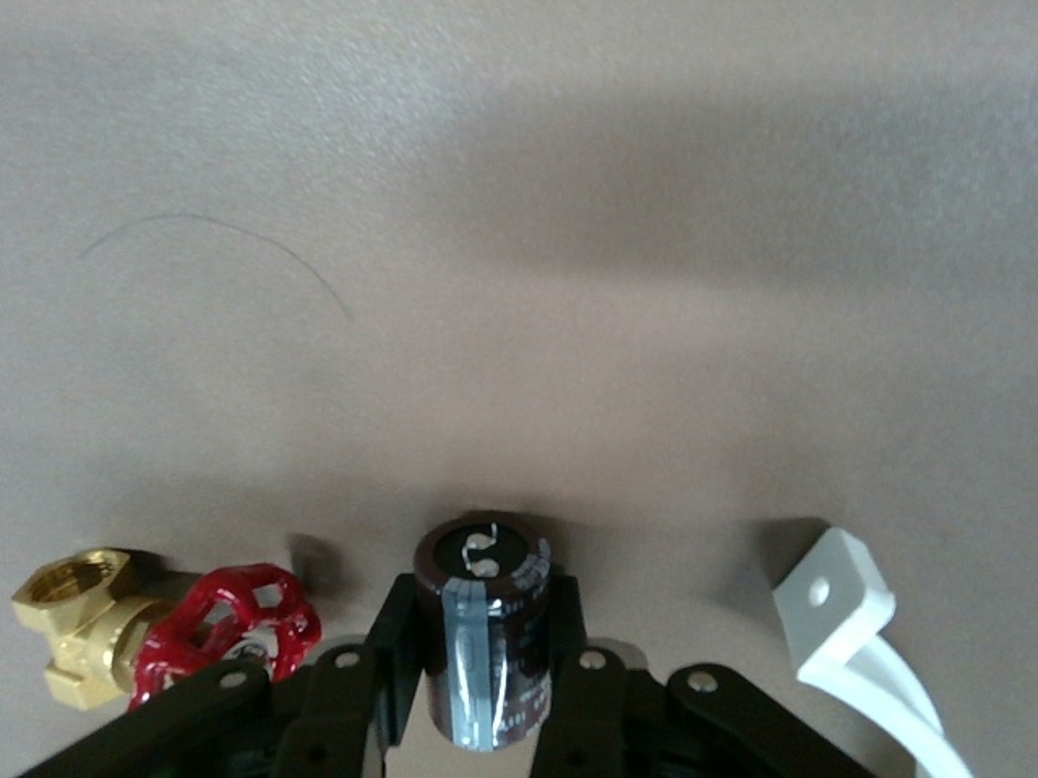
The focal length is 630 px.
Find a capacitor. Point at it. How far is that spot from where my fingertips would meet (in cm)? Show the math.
Where the fingertips would meet: at (484, 633), depth: about 16.4 cm
Capacitor: at (480, 566), depth: about 13.6 cm
Ahead = object depth - fingertip depth = 13.6 - 16.4 = -2.8 cm
Right of the fingertips: about 0.1 cm
Down from the fingertips: about -2.5 cm
Distance = sqrt(ahead^2 + right^2 + down^2) = sqrt((-2.8)^2 + 0.1^2 + (-2.5)^2) = 3.8 cm
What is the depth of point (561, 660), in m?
0.122
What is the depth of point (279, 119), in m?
0.126
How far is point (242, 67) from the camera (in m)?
0.123
